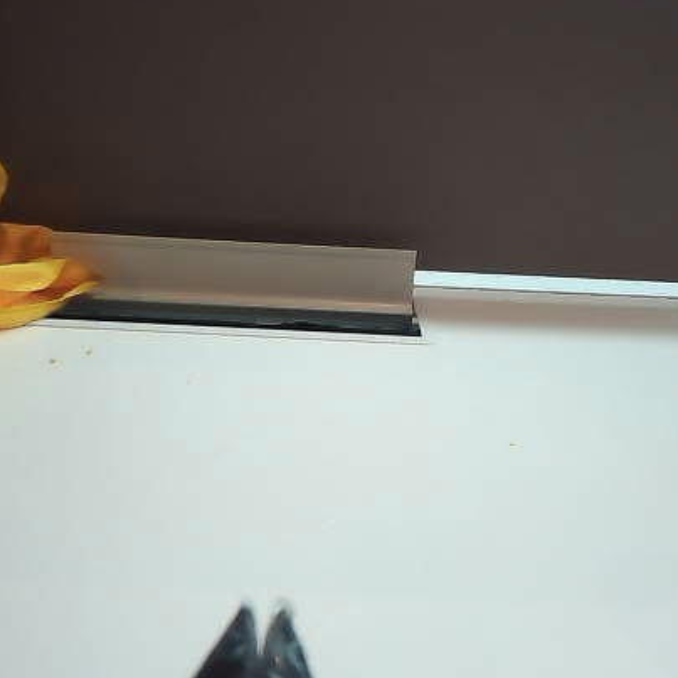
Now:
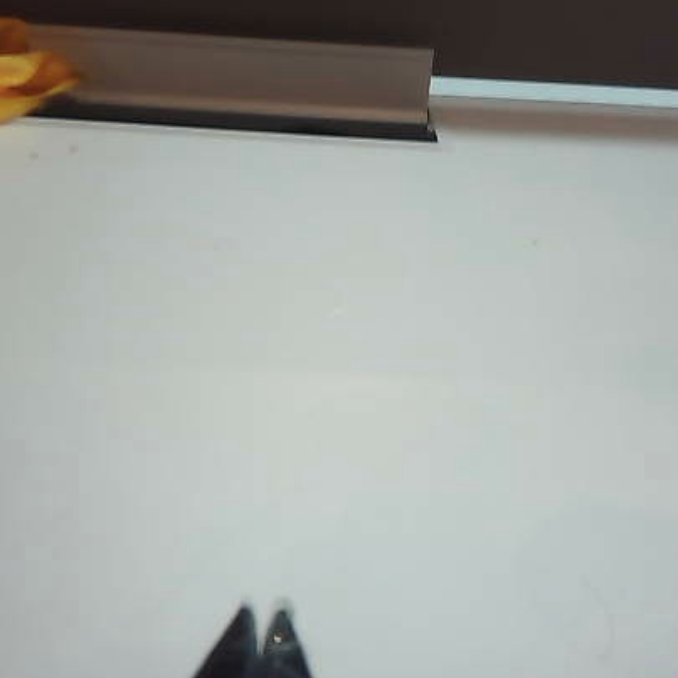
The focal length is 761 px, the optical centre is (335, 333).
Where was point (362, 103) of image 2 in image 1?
[353, 296]
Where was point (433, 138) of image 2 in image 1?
[418, 333]
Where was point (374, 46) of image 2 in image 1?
[363, 247]
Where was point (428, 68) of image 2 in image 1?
[411, 265]
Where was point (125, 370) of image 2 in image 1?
[132, 592]
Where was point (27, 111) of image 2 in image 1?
[47, 314]
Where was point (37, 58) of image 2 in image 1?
[59, 263]
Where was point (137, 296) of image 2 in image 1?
[144, 510]
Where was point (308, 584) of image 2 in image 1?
out of view
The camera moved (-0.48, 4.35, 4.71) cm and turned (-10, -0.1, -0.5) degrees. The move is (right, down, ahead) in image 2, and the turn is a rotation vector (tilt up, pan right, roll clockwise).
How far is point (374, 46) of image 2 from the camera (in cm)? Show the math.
Match in image 1: (363, 247)
Lens distortion: small
With the camera's turn undone = (363, 247) rotated by (10, 0.1, 0.5) degrees = (367, 109)
Disparity in y = 109 − 46 = 63 px
Pixels from centre = 109 − 333 = -224 px
Depth = (focal length × move down − pixels from centre × move ahead) ÷ disparity = (761 × 4.35 − (-224) × 4.71) ÷ 63 = (3310.35 − (-1055.04)) ÷ 63 = 4365.39 ÷ 63 = 69.3 cm
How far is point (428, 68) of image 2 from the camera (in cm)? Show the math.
Match in image 1: (411, 265)
Lens distortion: small
With the camera's turn undone = (411, 265) rotated by (10, 0.1, 0.5) degrees = (416, 128)
Disparity in y = 128 − 68 = 60 px
Pixels from centre = 128 − 333 = -205 px
Depth = (focal length × move down − pixels from centre × move ahead) ÷ disparity = (761 × 4.35 − (-205) × 4.71) ÷ 60 = (3310.35 − (-965.55)) ÷ 60 = 4275.9 ÷ 60 = 71.3 cm
